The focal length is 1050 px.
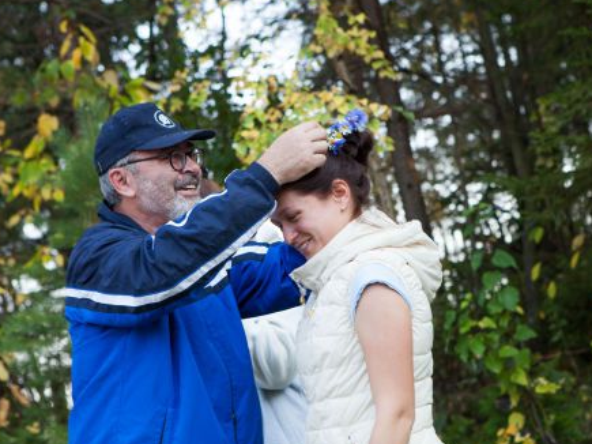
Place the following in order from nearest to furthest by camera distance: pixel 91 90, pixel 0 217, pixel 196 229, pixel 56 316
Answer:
1. pixel 196 229
2. pixel 56 316
3. pixel 91 90
4. pixel 0 217

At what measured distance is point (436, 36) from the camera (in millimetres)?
13119

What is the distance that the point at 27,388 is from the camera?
771cm

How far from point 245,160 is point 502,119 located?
5.91 metres

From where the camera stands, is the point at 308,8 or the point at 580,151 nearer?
the point at 580,151

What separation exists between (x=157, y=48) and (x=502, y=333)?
526cm

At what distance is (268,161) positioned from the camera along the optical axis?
2.54 m

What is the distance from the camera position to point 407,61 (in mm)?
13123

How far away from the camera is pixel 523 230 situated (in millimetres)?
10621

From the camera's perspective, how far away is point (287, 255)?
3.23 meters

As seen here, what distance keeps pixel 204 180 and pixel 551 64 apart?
8634 millimetres

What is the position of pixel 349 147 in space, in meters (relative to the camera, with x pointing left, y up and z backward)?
(-0.14, 0.20, -2.80)

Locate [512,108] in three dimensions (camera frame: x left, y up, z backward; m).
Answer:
(-2.53, 1.33, -12.18)

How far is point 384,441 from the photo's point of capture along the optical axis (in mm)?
2409

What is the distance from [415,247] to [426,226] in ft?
23.4

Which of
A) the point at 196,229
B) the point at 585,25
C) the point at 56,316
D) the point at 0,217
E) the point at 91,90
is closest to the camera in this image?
the point at 196,229

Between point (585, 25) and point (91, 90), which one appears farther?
point (585, 25)

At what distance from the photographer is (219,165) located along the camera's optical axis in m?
7.32

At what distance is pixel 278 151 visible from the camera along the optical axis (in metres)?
2.56

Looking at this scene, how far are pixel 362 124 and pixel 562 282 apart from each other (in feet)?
27.7

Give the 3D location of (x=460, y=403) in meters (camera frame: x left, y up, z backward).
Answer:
(-1.47, -1.62, -9.35)

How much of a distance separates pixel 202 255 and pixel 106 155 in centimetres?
61
